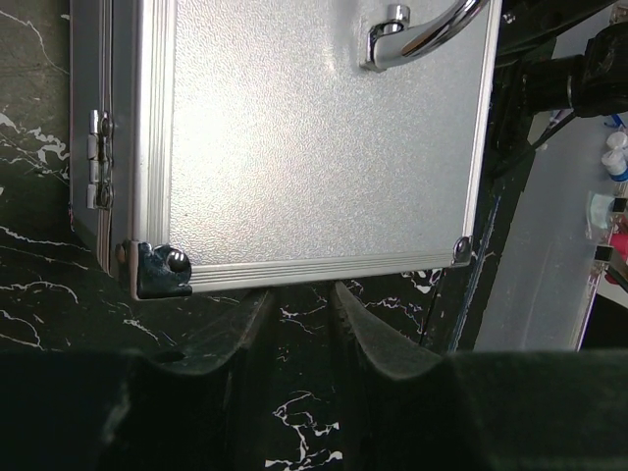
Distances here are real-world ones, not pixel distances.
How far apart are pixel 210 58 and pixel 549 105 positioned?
51.7cm

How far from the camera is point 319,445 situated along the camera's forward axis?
0.38 m

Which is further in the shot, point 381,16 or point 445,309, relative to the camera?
point 445,309

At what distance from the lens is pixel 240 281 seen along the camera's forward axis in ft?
0.38

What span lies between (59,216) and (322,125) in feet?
0.59

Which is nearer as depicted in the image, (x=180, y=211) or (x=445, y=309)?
(x=180, y=211)

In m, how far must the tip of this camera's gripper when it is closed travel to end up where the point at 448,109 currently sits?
0.09

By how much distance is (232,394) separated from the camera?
63 mm

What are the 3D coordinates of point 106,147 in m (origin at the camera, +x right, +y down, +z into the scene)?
(-0.060, -0.027, 0.115)

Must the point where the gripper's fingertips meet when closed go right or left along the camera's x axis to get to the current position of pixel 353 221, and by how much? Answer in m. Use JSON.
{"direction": "right", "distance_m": 0.018}

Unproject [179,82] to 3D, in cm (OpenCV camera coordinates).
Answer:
(-3.3, -4.0, 9.9)

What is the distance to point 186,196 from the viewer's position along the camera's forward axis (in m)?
0.10

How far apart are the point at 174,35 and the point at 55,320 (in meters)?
0.20

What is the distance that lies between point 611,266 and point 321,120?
94.2cm

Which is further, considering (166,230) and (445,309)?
(445,309)

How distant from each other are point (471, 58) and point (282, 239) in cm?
11.0

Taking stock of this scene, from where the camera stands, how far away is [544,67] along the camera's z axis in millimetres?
472

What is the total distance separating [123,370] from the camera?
3.4 centimetres

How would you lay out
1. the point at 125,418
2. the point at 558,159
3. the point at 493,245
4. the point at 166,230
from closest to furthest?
the point at 125,418 < the point at 166,230 < the point at 493,245 < the point at 558,159

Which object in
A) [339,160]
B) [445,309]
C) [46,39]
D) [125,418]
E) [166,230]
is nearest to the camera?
[125,418]

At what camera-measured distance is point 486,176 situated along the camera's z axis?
48.6 centimetres

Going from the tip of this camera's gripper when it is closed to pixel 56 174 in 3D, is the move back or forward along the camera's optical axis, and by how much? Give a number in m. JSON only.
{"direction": "forward", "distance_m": 0.067}

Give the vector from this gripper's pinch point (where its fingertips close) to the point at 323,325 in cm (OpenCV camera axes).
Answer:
(1.7, 6.2, 20.7)

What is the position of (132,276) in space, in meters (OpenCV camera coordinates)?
(-0.046, 0.010, 0.101)

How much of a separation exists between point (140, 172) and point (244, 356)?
5.5 centimetres

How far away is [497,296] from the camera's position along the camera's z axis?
552 millimetres

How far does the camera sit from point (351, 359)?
7.6cm
